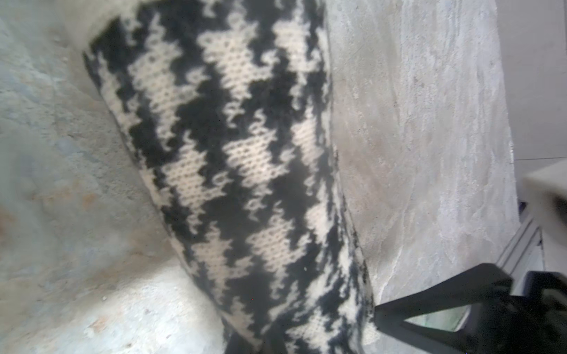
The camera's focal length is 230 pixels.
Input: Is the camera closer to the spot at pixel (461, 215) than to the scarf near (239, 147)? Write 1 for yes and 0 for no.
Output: 0
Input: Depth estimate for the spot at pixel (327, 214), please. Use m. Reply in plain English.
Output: Measured from the camera, the spot at pixel (327, 214) is 0.083 metres away.
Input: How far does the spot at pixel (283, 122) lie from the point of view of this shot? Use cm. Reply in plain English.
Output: The spot at pixel (283, 122) is at a depth of 6.4 centimetres.
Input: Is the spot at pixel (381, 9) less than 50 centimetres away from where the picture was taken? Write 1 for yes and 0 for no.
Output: 1
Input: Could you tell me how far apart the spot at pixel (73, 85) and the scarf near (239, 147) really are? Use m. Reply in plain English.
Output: From the spot at pixel (73, 85) to the scarf near (239, 147) it is 0.093 metres.
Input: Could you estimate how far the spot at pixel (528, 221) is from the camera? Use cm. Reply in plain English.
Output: The spot at pixel (528, 221) has a depth from the camera of 45.9 centimetres.
